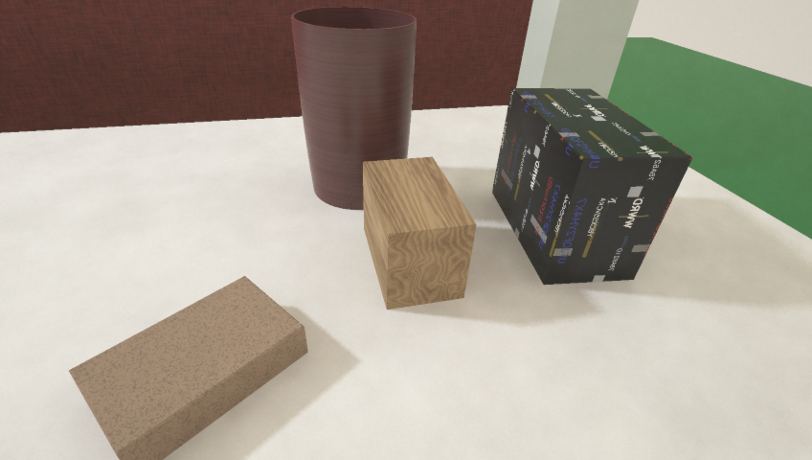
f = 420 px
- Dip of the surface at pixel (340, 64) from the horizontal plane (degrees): 90°
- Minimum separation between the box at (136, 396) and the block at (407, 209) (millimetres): 50 mm
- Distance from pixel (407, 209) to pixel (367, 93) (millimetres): 90 mm
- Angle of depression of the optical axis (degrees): 36°
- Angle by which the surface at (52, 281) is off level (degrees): 0°
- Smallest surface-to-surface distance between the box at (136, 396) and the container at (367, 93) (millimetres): 107 mm
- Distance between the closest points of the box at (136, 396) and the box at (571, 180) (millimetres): 147 mm
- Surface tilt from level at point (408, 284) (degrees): 90°
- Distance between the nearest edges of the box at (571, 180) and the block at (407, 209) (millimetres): 53 mm
